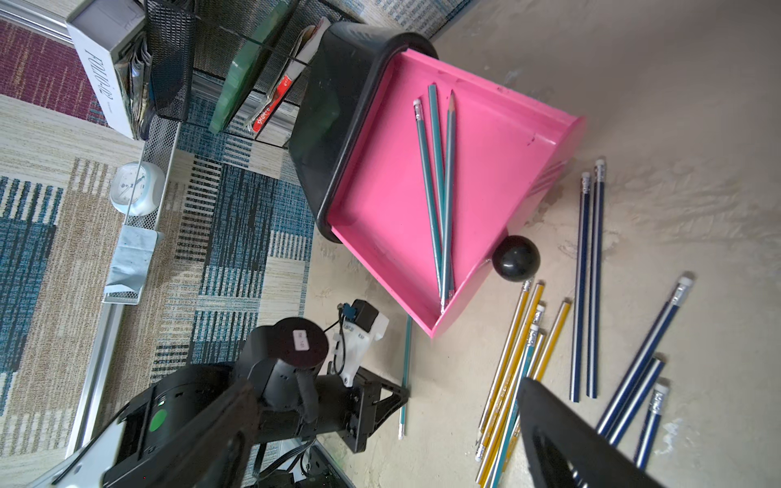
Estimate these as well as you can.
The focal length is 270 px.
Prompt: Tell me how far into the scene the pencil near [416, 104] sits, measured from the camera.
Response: Approximately 25.8cm.

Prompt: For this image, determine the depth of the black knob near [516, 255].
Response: Approximately 18.6cm.

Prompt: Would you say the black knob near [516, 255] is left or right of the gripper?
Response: Right.

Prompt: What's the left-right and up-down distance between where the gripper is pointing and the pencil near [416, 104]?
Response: Right: 2.6cm; up: 8.0cm.

